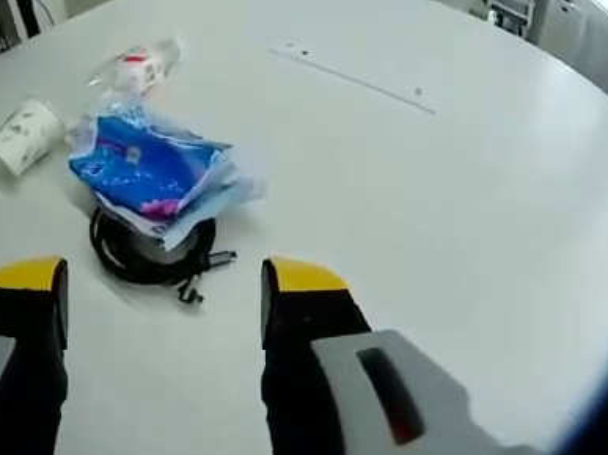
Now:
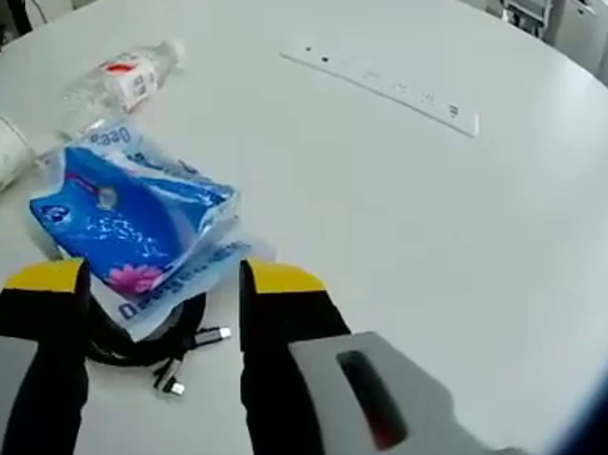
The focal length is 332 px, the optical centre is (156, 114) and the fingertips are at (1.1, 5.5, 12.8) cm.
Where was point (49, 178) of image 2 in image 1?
[79, 147]
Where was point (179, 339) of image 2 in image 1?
[197, 258]
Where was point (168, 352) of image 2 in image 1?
[187, 273]
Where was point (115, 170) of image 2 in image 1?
[140, 132]
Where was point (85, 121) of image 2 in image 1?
[106, 103]
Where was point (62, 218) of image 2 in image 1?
[97, 172]
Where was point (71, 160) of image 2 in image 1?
[103, 127]
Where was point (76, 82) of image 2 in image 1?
[95, 70]
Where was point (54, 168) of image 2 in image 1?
[85, 137]
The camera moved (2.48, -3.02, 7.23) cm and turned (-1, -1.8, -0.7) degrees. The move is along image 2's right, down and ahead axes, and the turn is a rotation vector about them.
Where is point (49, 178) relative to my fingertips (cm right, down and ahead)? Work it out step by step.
In image 1: (79, 147)
Lens distortion: too large to triangulate
Depth ~ 29.8 cm
Right of the camera ~ -10.1 cm
Down from the camera ~ 6.1 cm
Offset = (right, down, depth) - fingertips = (-10.1, 6.1, 29.8) - (1.1, 5.5, 12.8) = (-11.2, 0.6, 17.0) cm
If I closed now, would that point be between the fingertips? no
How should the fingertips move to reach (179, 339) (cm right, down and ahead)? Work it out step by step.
In image 1: (197, 258)
Lens distortion: too large to triangulate
Depth ~ 17.0 cm
Right of the camera ~ 1.5 cm
Down from the camera ~ 14.0 cm
Offset = (right, down, depth) - fingertips = (1.5, 14.0, 17.0) - (1.1, 5.5, 12.8) = (0.4, 8.5, 4.2) cm
If I closed now, would that point be between the fingertips? no
